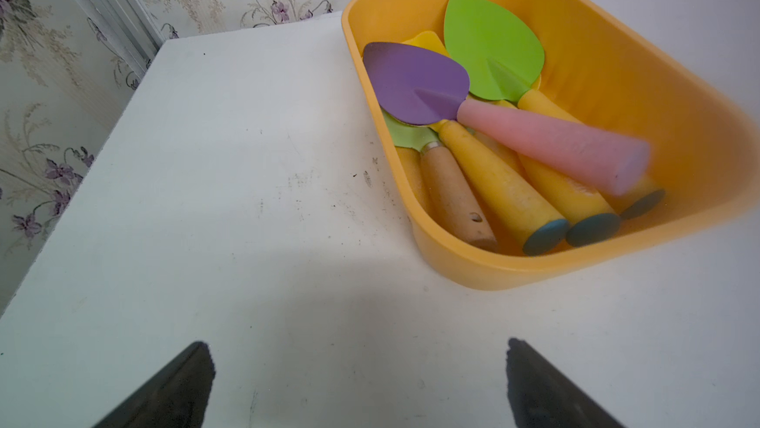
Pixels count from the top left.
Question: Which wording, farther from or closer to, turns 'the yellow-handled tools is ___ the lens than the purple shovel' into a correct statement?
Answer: closer to

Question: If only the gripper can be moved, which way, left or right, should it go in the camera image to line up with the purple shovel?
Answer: right

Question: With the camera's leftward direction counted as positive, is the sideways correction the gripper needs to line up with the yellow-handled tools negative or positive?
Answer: negative

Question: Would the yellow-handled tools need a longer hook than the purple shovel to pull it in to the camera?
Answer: no

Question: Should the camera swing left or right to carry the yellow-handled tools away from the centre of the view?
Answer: left

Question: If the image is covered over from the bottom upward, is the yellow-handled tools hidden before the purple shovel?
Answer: yes

